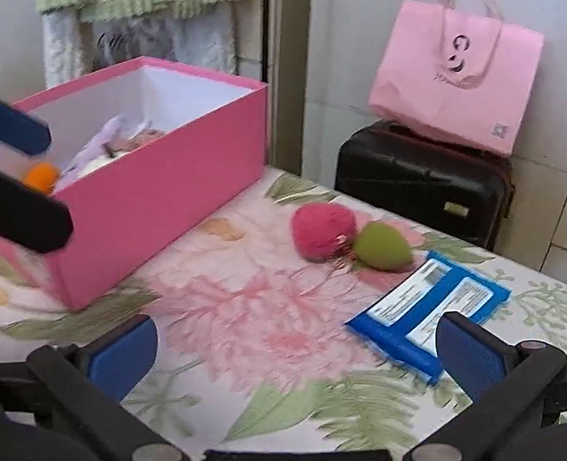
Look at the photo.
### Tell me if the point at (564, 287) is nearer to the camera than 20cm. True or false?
False

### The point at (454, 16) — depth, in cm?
That's 83.3cm.

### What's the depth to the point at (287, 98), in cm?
It's about 141.3cm away.

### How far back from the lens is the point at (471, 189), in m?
The camera is 0.835m from the point at (471, 189).

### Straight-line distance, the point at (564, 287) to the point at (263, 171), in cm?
Estimated: 35.4cm.

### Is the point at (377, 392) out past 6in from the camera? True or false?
True

